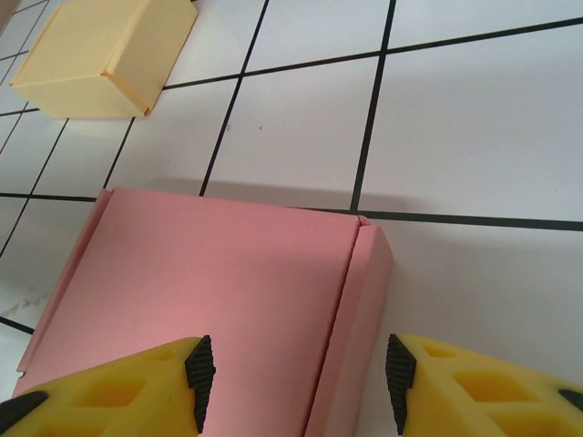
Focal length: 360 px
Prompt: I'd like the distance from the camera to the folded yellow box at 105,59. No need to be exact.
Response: The folded yellow box at 105,59 sits about 26 cm away.

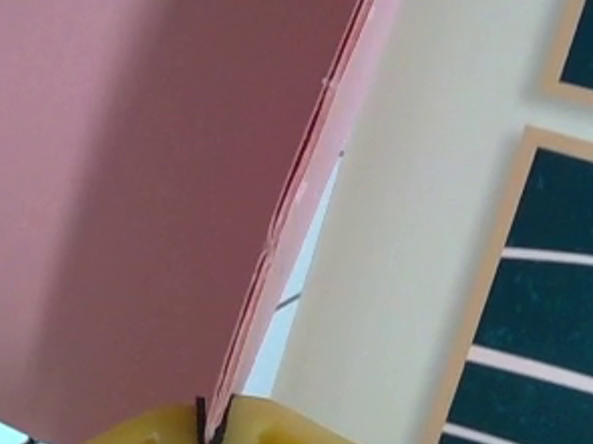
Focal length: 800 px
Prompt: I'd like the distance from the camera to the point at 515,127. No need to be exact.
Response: The point at 515,127 sits about 54 cm away.

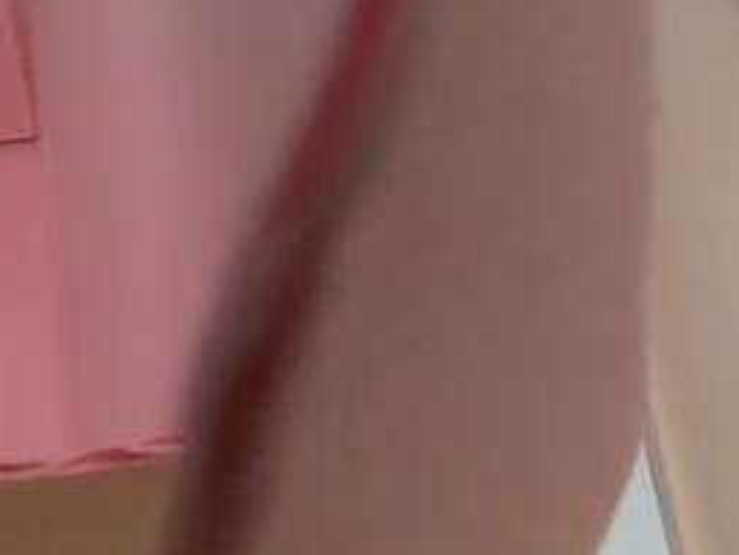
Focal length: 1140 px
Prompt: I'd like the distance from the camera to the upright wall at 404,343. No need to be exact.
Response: The upright wall at 404,343 sits about 7 cm away.

